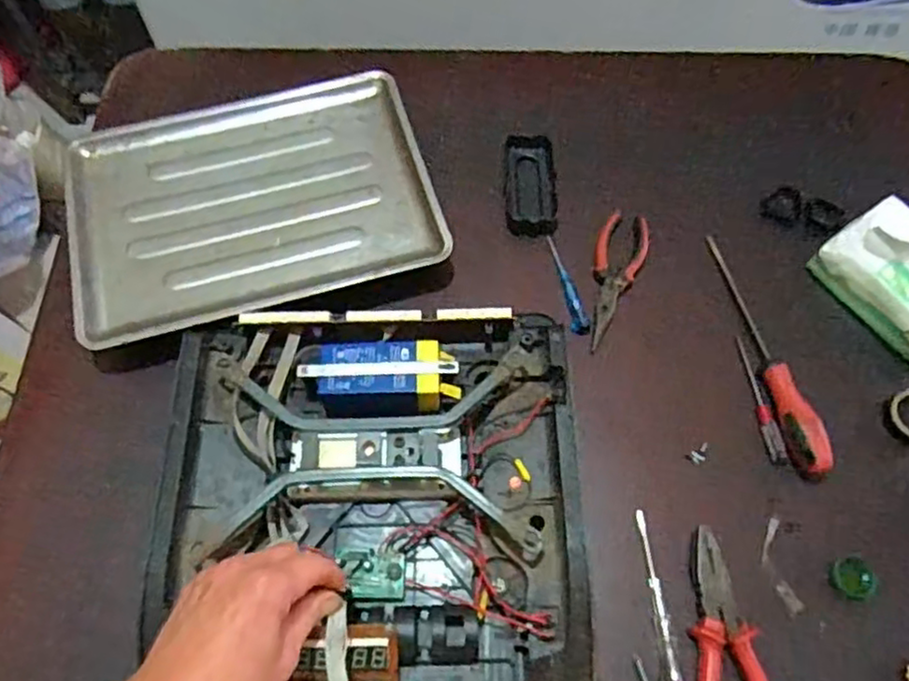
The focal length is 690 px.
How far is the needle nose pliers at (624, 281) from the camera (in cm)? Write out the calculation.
Opposite edges: (620, 211), (590, 352)
True span across the view: about 14.0 cm
Span in pixels = sqrt((620 - 590)^2 + (352 - 211)^2) = 144 px
Depth = focal length * true span / span in pixels = 690 * 14.0 / 144 = 67.1 cm
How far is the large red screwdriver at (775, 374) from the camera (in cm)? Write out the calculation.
Opposite edges: (712, 237), (806, 478)
True span across the view: about 23.8 cm
Span in pixels = sqrt((806 - 712)^2 + (478 - 237)^2) = 259 px
Depth = focal length * true span / span in pixels = 690 * 23.8 / 259 = 63.4 cm
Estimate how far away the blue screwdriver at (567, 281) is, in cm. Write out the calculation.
Opposite edges: (552, 237), (578, 335)
True span across the view: about 9.9 cm
Span in pixels = sqrt((578 - 552)^2 + (335 - 237)^2) = 101 px
Depth = focal length * true span / span in pixels = 690 * 9.9 / 101 = 67.6 cm
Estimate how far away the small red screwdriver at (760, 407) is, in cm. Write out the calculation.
Opposite edges: (735, 336), (782, 464)
True span across the view: about 12.3 cm
Span in pixels = sqrt((782 - 735)^2 + (464 - 336)^2) = 136 px
Depth = focal length * true span / span in pixels = 690 * 12.3 / 136 = 62.4 cm
